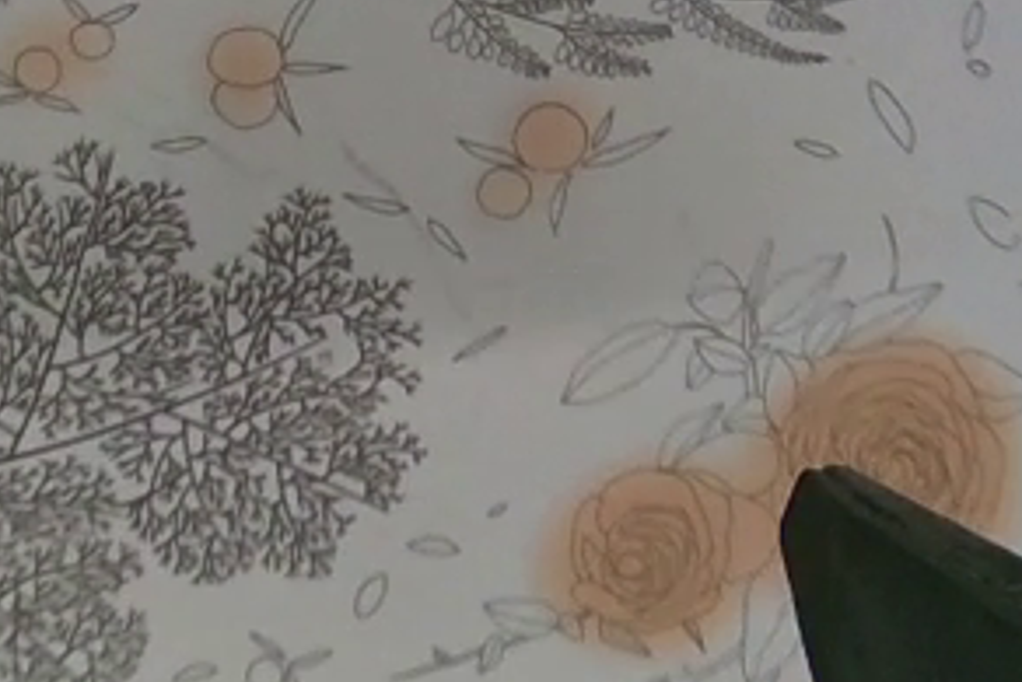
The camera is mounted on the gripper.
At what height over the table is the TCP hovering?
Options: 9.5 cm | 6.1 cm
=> 6.1 cm
